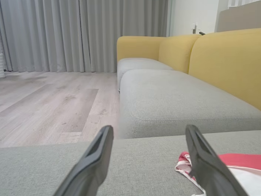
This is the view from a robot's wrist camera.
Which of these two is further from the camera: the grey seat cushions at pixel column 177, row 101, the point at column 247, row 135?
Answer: the grey seat cushions at pixel column 177, row 101
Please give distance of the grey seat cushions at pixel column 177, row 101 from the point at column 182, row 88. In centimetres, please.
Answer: 18.8 cm
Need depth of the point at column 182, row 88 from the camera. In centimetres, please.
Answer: 86.6 cm
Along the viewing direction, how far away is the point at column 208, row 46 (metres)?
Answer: 1.265 m
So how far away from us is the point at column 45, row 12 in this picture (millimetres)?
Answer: 3317 mm
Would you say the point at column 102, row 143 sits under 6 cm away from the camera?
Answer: no
